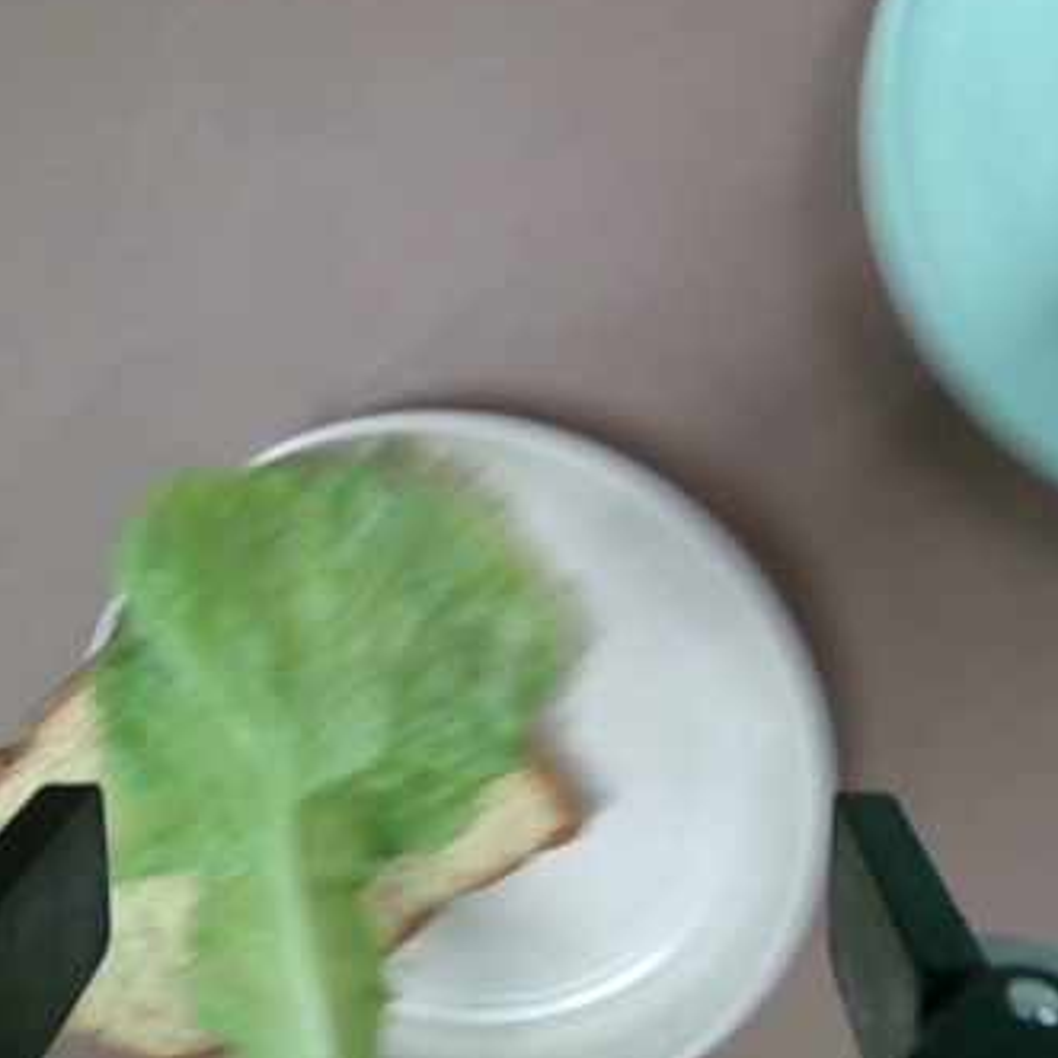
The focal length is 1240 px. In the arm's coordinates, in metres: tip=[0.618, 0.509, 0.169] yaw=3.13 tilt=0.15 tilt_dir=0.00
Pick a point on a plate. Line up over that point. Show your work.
Plate: pixel (669, 874)
Where the gripper would land: (605, 528)
Error right in the picture ≈ 0.016 m
Error up in the picture ≈ -0.100 m
Picture right, in the arm's axes = (cos(yaw), sin(yaw)) = (cos(3.13), sin(3.13)) = (-1.000, 0.012)
Picture up, in the arm's axes = (-sin(yaw), cos(yaw)) = (-0.012, -1.000)
Move = error right × picture right + error up × picture up = 0.016 × (-1.000, 0.012) + (-0.100) × (-0.012, -1.000) = (-0.015, 0.100) m
Goal = tip + move = (0.618, 0.509) + (-0.015, 0.100) = (0.603, 0.609) m
Distance to move = √((-0.015)² + 0.100²) = 0.101 m
Lined up before the move (within 0.02 m)? 0.101 ≥ 0.02, so no
